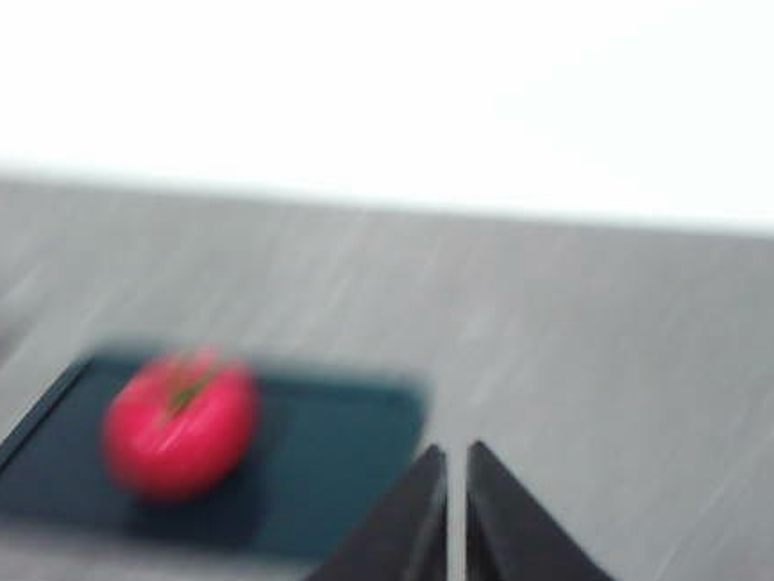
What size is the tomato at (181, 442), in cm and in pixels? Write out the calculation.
True span ≈ 8.6 cm
Opposite edges: (181, 356), (181, 499)
Span in the image = 499 - 356 = 143 px
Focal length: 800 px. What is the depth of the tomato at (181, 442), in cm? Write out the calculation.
Distance from the camera = focal length × true span / span in the image = 800 × 8.6 / 143 = 48.1 cm
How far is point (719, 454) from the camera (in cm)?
54.2
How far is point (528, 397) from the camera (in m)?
0.587
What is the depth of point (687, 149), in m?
0.757
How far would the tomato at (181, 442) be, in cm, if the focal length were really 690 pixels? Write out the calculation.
Distance from the camera = focal length × true span / span in the image = 690 × 8.6 / 143 = 41.5 cm
